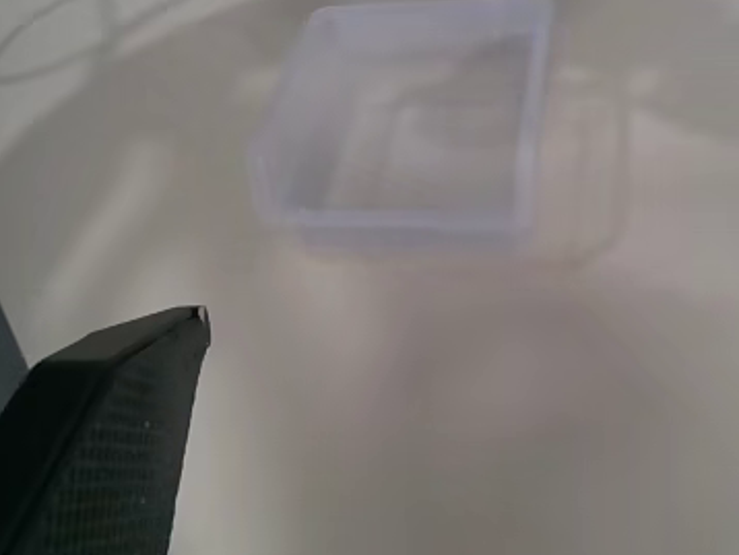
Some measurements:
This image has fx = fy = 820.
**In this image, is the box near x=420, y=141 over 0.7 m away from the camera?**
no

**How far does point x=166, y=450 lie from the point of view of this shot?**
0.089 m

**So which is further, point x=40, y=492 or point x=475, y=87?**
point x=475, y=87

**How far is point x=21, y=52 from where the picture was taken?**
0.462 m

